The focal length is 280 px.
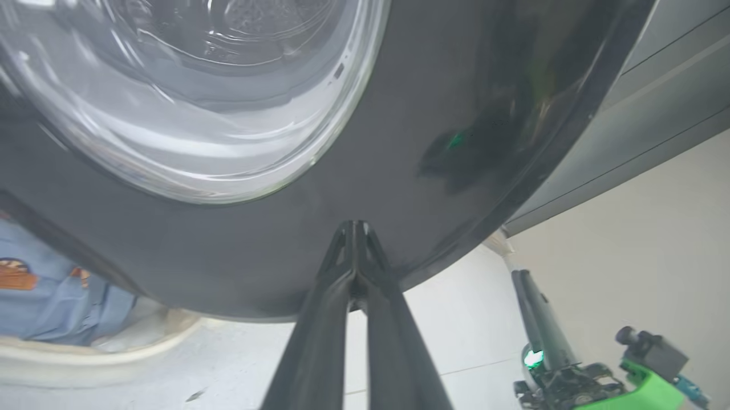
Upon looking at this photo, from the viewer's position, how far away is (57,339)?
0.261 metres

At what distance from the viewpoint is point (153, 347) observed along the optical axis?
0.307 m

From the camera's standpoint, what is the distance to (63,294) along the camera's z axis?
0.268 m

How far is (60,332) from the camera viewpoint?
0.263 m

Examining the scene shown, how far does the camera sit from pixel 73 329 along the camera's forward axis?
27.5 cm

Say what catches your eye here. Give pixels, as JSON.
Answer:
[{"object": "glass bowl", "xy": [189, 85]}]
